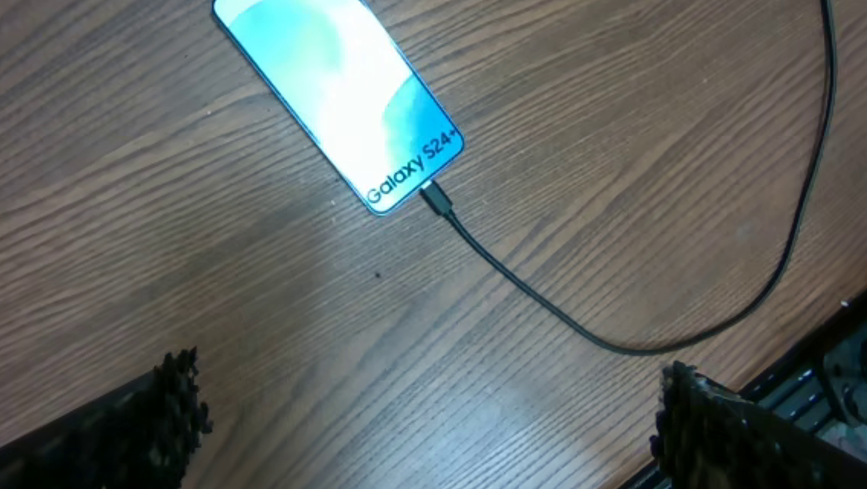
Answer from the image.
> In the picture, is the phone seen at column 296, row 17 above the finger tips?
Yes.
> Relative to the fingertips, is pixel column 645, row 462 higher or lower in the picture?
Lower.
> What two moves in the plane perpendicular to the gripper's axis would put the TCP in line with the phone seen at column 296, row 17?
Left: 81 millimetres, then up: 49 millimetres.
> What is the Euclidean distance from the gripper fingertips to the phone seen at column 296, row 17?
About 258 millimetres.
